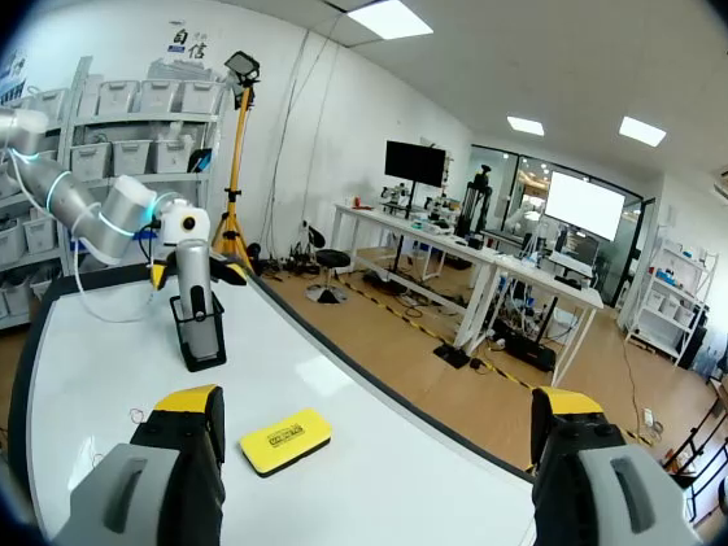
how far away is pixel (336, 193) from pixel (401, 97)
Measure in feet. Reply in plain English.
I'd say 6 feet.

Measure the straight-line distance from pixel (570, 348) to pixel (265, 62). Measure in feet. Reply in plain English.
Roughly 13 feet.

i need the depth for pixel (336, 193)
Measure in feet. Reply in plain English.
Estimated at 11 feet.

depth of pixel (265, 62)
Measure in feet. Reply in plain English.
Pixel (265, 62) sits about 6 feet away.

Where along the depth axis is pixel (401, 97), counting from the camera (feet)? Reply in plain English.
I'd say 11 feet.

I'm wondering how far pixel (515, 202) is from pixel (321, 503). Measure in feet. Reply in plain English.
About 20 feet, straight-line.

